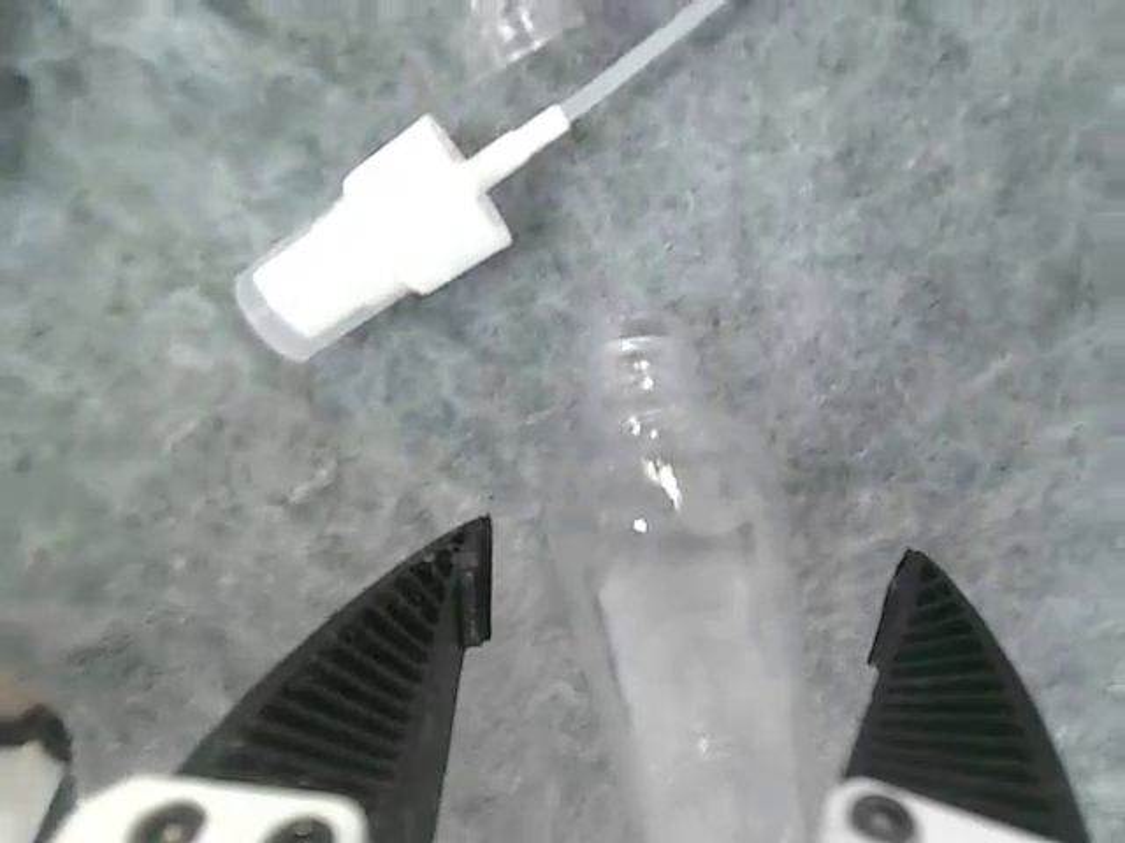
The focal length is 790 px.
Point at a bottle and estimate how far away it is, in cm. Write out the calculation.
Pixel: (665, 527)
Edge pixels: (568, 604), (787, 569)
Size in pixels = √((787 − 568)² + (604 − 569)²) = 222 px
True size ≈ 4.9 cm
Depth = focal length × true size / size in pixels = 790 × 4.9 / 222 = 17.4 cm
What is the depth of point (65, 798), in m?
0.17
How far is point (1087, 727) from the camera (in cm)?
19.8
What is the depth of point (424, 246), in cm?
12.5
